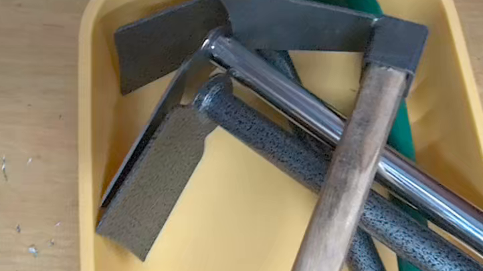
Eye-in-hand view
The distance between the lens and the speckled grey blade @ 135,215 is 283 millimetres.
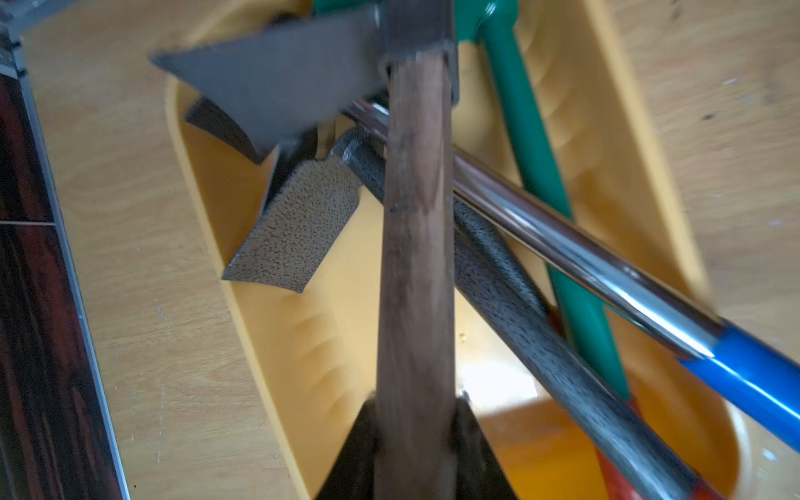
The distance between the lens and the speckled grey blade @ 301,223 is 190 millimetres.
